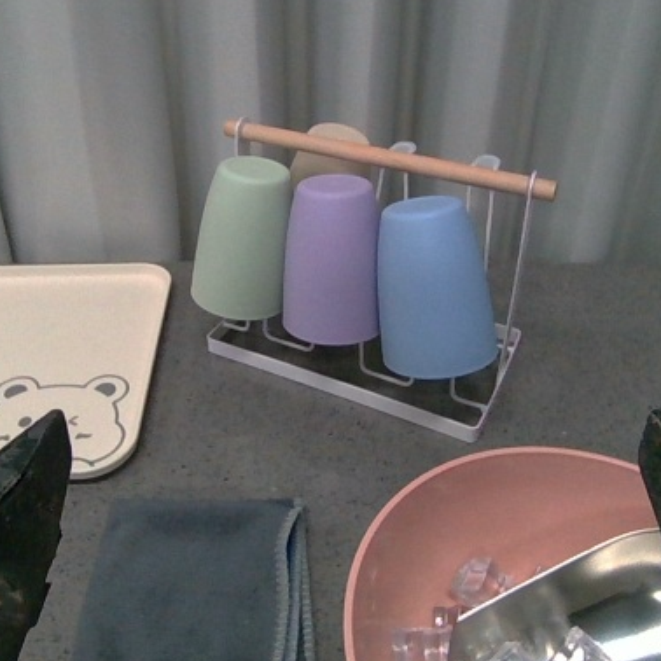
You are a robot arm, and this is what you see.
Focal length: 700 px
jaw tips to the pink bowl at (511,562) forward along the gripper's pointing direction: 0.154 m
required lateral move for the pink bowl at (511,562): right
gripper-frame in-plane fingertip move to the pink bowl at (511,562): 0.106 m to the right and 0.232 m down
